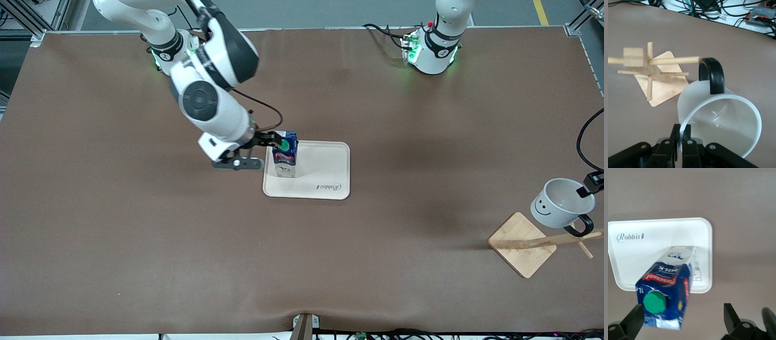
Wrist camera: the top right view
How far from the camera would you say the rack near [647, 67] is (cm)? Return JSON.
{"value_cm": 20.0}
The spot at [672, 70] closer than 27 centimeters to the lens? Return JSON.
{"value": false}
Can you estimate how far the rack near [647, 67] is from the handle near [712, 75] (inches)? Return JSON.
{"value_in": 4.2}
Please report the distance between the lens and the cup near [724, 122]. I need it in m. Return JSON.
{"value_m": 0.208}
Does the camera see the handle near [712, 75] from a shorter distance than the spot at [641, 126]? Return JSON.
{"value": true}
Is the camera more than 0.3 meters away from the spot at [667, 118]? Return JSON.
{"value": true}
